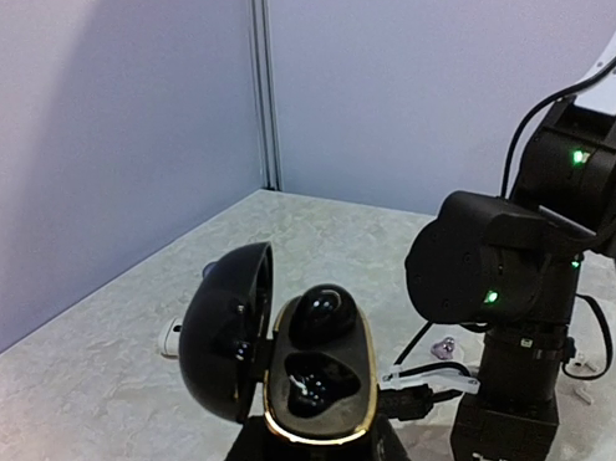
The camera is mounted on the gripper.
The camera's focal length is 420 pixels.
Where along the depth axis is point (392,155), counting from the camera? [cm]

80.3 cm.

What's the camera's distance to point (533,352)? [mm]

228 mm.

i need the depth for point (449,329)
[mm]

464 mm.

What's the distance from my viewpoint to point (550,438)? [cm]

20.3 cm.

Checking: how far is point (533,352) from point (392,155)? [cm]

61.6 cm.

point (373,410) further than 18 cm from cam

No.

